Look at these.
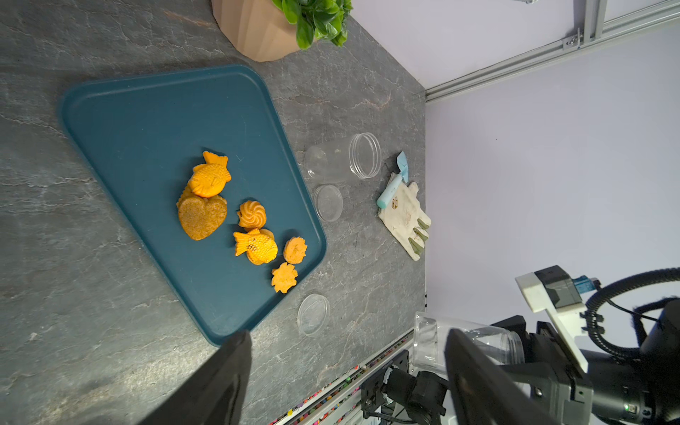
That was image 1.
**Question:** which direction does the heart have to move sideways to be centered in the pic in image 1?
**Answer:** right

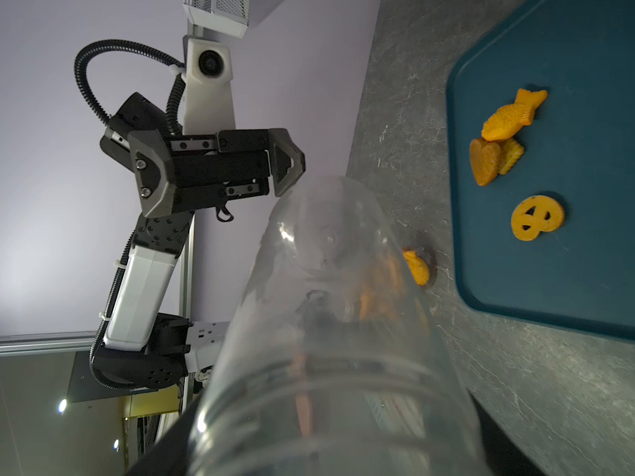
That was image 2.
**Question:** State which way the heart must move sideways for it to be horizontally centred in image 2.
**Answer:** left

